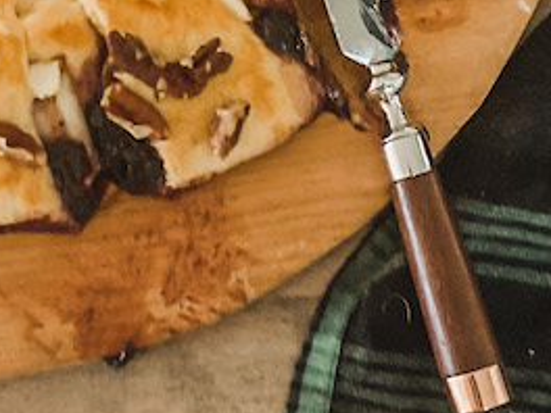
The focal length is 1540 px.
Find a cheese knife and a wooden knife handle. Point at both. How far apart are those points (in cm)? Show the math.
Cheese knife: at (401, 147), depth: about 46.7 cm
Wooden knife handle: at (447, 288), depth: about 46.4 cm
Gap in the image plane: about 4.5 cm
Depth gap = 46.7 - 46.4 = 0.3 cm
Total distance = sqrt(gap in the image plane^2 + depth gap^2) = sqrt(4.5^2 + 0.3^2) = 4.5 cm
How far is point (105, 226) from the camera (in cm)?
48.7
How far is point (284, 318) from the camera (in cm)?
50.4
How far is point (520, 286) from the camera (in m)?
0.49
